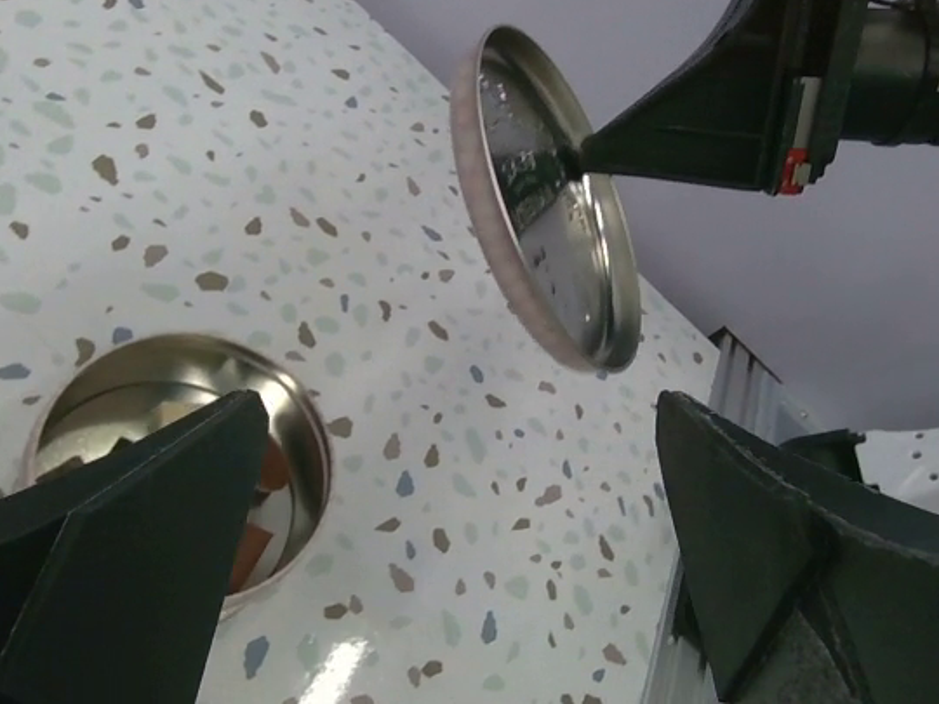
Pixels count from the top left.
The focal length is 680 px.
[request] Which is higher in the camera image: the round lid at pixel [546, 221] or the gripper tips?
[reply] The round lid at pixel [546, 221].
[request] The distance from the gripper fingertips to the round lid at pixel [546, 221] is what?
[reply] Approximately 0.137m.
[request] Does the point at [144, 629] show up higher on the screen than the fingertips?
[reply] No.
